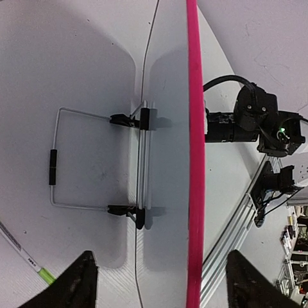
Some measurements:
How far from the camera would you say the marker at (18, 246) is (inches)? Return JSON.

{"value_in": 10.1}

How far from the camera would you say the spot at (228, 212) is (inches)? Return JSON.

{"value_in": 22.4}

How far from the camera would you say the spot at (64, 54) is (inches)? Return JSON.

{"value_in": 13.3}

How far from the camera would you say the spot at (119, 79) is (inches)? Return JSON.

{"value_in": 16.0}

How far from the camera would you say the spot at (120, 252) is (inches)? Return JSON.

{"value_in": 14.1}

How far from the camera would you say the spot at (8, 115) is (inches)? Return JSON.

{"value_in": 10.8}

